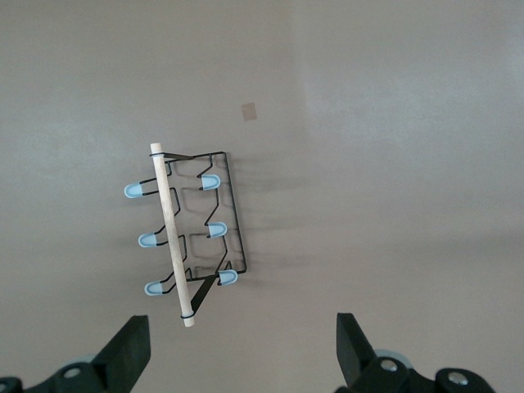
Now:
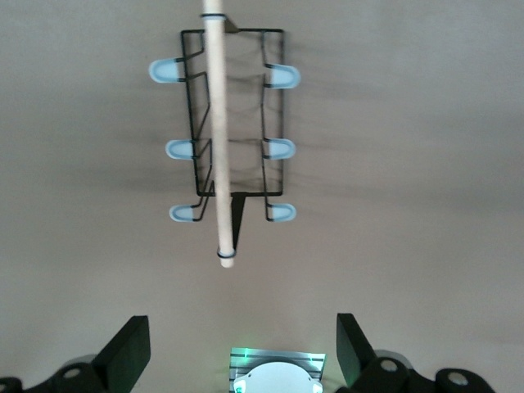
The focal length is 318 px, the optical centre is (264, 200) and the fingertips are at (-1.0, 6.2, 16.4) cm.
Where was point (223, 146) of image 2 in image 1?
[173, 232]
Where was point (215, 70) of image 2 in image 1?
[161, 184]
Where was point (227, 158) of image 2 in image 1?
[177, 240]
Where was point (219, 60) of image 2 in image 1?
[162, 178]
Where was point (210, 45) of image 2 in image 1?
[156, 170]
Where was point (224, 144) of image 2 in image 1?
[173, 230]
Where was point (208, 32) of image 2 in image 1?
[154, 163]
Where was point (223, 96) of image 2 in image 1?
[169, 199]
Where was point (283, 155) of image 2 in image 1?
[219, 233]
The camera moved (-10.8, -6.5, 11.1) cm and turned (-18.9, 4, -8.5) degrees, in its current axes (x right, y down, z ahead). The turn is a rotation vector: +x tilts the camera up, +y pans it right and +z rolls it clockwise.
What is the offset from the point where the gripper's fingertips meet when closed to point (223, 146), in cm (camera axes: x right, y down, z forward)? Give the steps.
Same point in image 1: (173, 232)
Lens distortion: small
With the camera's turn undone = (173, 232) rotated by (18.9, -4, 8.5) degrees = (149, 109)
Parallax in x = 149 - 223 = -74 px
Pixels from centre = 149 - 264 = -115 px
Depth = (focal length · move right - pixels from centre · move ahead) / parallax = (318 · (-10.8) - (-115) · 11.1) / (-74) = (-3434.4 - (-1276.5)) / (-74) = -2157.9 / (-74) = 29.2 cm
Right of the camera = (x - centre x) · depth / focal length = (223 - 264) · 29.2 / 318 = -3.8 cm
Down from the camera = (y - centre y) · depth / focal length = (146 - 200) · 29.2 / 318 = -5.0 cm
Offset = (right, down, depth) - fingertips = (-3.8, -5.0, 29.2) - (-1.0, 6.2, 16.4) = (-2.8, -11.2, 12.8) cm
Between the fingers? no
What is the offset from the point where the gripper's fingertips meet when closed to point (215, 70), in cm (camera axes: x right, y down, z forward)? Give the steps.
Same point in image 1: (161, 184)
Lens distortion: small
With the camera's turn undone = (161, 184) rotated by (18.9, -4, 8.5) degrees = (138, 52)
Parallax in x = 138 - 215 = -77 px
Pixels from centre = 138 - 264 = -126 px
Depth = (focal length · move right - pixels from centre · move ahead) / parallax = (318 · (-10.8) - (-126) · 11.1) / (-77) = (-3434.4 - (-1398.6)) / (-77) = -2035.8 / (-77) = 26.4 cm
Right of the camera = (x - centre x) · depth / focal length = (215 - 264) · 26.4 / 318 = -4.1 cm
Down from the camera = (y - centre y) · depth / focal length = (70 - 200) · 26.4 / 318 = -10.8 cm
Offset = (right, down, depth) - fingertips = (-4.1, -10.8, 26.4) - (-1.0, 6.2, 16.4) = (-3.1, -17.0, 10.0) cm
Between the fingers? no
